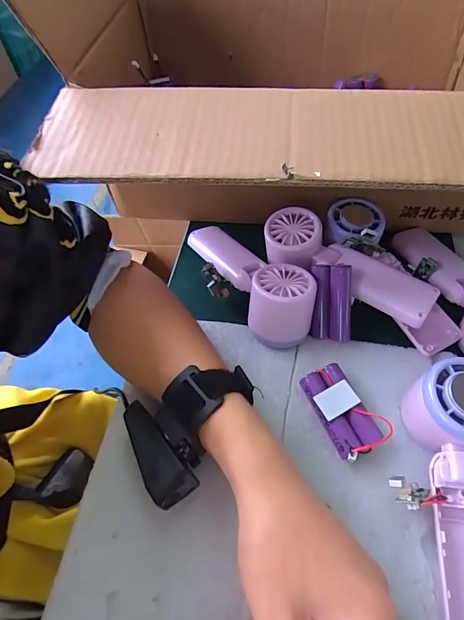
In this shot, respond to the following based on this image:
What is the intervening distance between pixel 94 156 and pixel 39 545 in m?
0.340

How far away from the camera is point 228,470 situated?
0.228 metres

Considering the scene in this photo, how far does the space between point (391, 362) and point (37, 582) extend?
36.6cm

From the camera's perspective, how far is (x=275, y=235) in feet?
1.175

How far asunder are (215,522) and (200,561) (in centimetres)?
2.3

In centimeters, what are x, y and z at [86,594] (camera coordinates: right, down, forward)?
(-8.9, 17.5, 25.5)

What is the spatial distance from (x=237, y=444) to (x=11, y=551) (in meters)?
0.266

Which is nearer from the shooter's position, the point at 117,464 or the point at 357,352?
the point at 117,464

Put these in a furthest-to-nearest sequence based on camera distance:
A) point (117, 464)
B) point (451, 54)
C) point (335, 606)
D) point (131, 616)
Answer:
point (451, 54)
point (117, 464)
point (131, 616)
point (335, 606)

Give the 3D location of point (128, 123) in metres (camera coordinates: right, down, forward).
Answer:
(-0.078, -0.141, 0.284)

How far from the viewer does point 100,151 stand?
27.0 cm

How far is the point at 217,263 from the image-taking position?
374 millimetres

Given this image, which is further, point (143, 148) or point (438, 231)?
point (438, 231)

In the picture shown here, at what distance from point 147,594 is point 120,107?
1.118 ft

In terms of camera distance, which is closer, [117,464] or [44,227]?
[44,227]

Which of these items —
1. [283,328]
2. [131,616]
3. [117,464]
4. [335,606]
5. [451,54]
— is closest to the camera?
[335,606]

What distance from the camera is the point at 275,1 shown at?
42.6cm

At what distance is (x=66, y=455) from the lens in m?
0.437

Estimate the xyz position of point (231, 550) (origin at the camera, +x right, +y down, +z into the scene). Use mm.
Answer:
(1, 159, 266)

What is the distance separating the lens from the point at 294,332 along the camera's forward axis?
329 millimetres

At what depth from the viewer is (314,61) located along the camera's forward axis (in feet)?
1.664

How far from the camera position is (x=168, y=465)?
0.847 ft

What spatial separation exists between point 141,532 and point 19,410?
20.6 centimetres
